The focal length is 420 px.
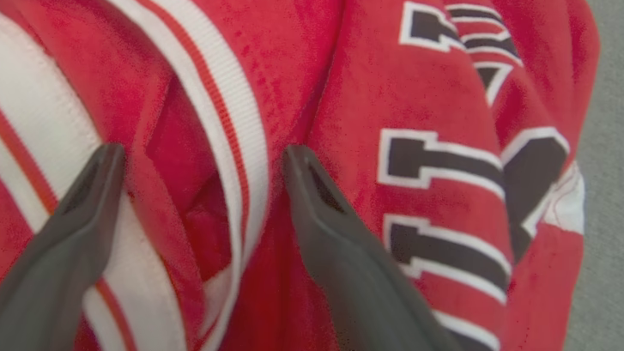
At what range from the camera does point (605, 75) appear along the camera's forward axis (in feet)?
0.793

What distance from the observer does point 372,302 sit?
73 millimetres

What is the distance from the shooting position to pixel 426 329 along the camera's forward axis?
0.228 feet

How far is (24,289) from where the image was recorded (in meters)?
0.061

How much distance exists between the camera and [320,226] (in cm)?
8.5

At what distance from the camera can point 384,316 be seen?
0.233 feet

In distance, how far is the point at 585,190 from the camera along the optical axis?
0.690ft
